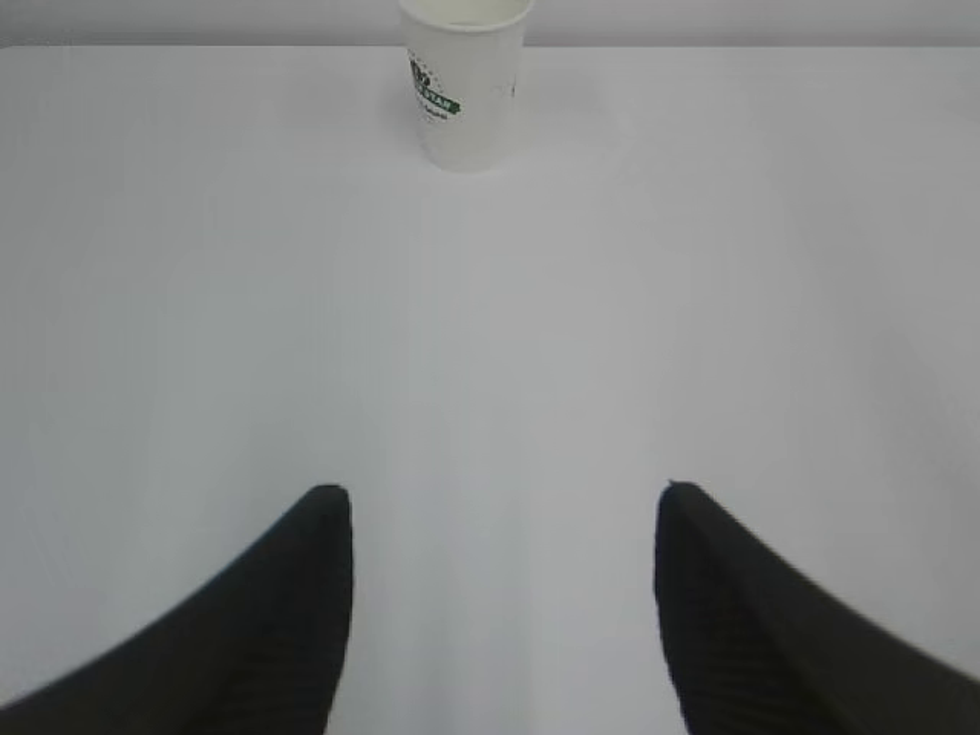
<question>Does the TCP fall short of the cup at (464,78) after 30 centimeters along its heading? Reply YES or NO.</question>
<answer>YES</answer>
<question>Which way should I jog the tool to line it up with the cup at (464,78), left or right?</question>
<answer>left</answer>
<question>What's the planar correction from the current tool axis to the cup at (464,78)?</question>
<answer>left 2.1 centimeters; up 5.7 centimeters</answer>
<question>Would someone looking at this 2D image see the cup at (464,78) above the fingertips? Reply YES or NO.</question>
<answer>YES</answer>
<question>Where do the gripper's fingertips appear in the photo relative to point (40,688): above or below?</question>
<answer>above</answer>
